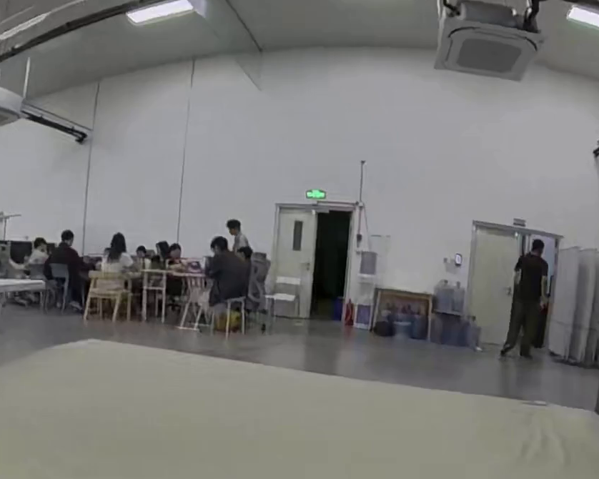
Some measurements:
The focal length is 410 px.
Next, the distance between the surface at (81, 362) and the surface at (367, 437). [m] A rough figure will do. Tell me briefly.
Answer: Roughly 0.9 m in a straight line.
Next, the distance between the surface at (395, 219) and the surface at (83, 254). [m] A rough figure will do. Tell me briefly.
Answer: Roughly 6.5 m in a straight line.
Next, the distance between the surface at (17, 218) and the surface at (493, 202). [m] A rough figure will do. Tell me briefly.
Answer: Roughly 10.5 m in a straight line.
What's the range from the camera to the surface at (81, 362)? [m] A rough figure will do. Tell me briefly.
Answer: I'd say 1.1 m.
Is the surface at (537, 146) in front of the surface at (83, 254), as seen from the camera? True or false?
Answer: True
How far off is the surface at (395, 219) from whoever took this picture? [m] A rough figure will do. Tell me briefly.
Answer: Looks like 7.1 m.
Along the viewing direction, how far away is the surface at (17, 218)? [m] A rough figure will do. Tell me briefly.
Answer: It's 8.6 m away.
